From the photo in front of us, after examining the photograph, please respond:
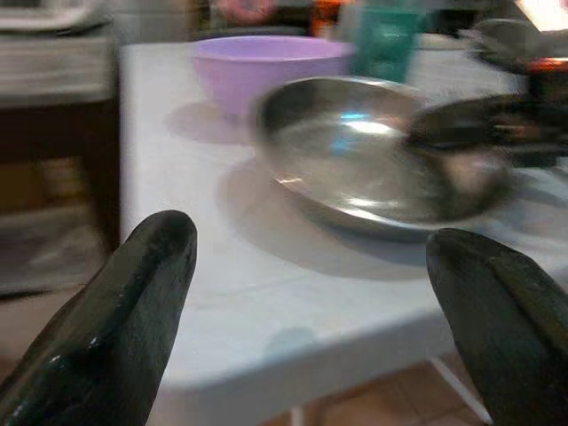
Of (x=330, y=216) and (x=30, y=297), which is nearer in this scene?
(x=330, y=216)

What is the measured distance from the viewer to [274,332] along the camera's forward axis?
5.40 inches

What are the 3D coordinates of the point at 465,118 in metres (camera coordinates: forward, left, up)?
(0.237, -0.117, 0.061)

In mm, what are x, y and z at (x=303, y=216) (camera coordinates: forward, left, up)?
(204, -9, -3)

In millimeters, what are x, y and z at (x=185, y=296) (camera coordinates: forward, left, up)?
(93, 27, -22)

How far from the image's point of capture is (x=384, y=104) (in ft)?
0.934

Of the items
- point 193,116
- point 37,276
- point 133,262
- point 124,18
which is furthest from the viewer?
point 124,18

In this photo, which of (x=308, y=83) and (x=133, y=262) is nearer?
(x=133, y=262)

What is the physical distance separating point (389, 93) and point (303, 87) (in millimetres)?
68

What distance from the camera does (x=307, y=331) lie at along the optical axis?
139 millimetres

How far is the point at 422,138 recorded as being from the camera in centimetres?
25.7

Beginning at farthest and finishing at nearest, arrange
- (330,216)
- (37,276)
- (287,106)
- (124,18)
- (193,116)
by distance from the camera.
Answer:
(124,18) > (37,276) > (193,116) > (287,106) > (330,216)

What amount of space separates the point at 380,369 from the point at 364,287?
0.130 ft

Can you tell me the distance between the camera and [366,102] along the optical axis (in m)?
0.286

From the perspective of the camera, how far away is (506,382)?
0.067 m

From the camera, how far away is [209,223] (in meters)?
0.197

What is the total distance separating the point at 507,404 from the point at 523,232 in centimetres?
16.4

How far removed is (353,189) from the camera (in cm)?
23.4

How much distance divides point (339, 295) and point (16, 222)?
41.59 inches

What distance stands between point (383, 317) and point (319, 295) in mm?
28

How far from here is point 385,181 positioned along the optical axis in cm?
24.0

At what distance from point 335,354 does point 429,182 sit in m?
0.142

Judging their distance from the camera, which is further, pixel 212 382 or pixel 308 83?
pixel 308 83
